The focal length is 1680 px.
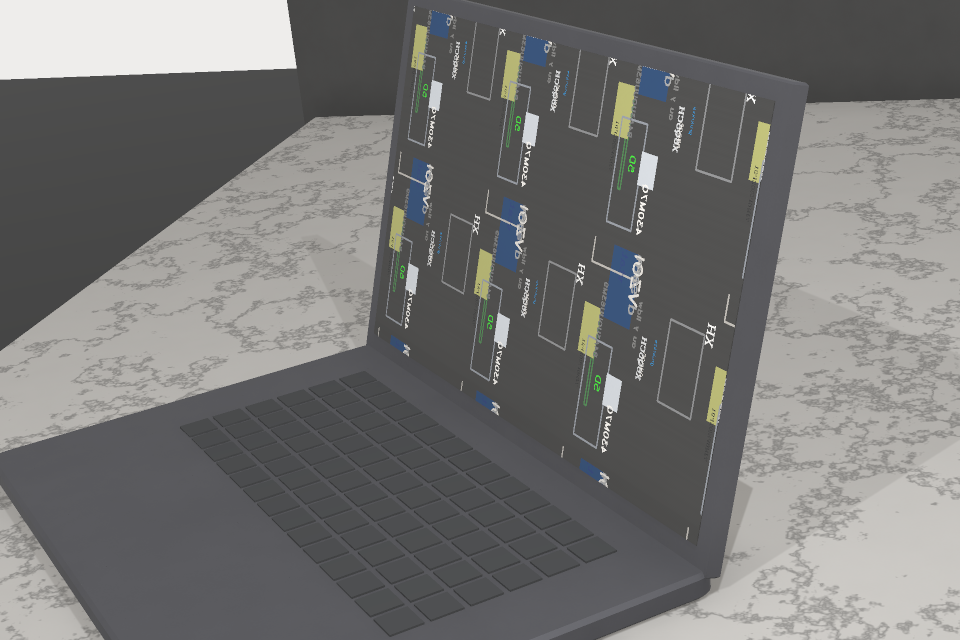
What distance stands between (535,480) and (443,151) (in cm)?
20.3

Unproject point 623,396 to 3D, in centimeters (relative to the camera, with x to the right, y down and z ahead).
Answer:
(6.5, 3.5, 76.5)

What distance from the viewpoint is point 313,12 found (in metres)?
1.540

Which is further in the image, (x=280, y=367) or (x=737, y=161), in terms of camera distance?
(x=280, y=367)

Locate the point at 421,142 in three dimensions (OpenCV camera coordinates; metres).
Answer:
(-0.032, -0.099, 0.936)

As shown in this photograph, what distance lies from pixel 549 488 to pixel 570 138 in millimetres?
167

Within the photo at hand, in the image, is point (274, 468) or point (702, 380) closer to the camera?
point (702, 380)

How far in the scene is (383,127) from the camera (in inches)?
59.72

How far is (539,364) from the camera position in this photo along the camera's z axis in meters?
0.828

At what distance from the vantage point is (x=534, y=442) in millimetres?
833

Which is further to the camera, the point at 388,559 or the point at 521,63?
the point at 521,63

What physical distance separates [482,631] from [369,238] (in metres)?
0.571

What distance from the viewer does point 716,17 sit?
143.9 cm

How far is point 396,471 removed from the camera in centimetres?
83.2

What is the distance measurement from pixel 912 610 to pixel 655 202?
205mm

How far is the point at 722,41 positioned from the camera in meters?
1.445

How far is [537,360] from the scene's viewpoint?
2.721 ft
